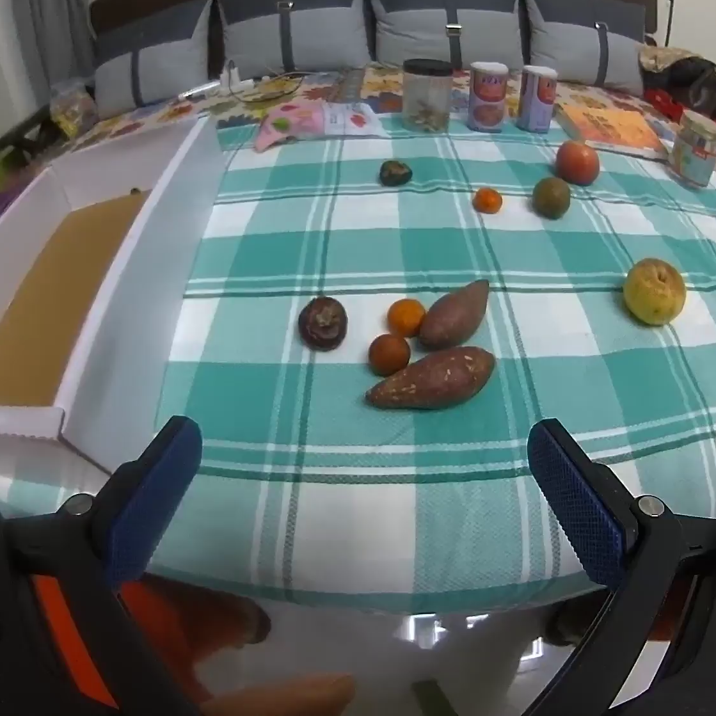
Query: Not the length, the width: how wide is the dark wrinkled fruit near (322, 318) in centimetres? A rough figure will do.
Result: 4 centimetres
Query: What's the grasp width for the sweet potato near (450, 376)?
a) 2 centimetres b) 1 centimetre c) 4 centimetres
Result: c)
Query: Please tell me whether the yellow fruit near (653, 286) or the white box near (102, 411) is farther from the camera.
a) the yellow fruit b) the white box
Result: a)
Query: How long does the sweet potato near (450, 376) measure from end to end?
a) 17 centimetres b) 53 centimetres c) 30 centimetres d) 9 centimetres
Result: d)
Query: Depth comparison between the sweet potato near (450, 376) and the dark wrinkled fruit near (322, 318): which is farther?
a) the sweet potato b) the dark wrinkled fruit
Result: b)
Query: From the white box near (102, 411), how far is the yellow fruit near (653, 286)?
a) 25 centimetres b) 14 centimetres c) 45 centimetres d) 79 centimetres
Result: c)
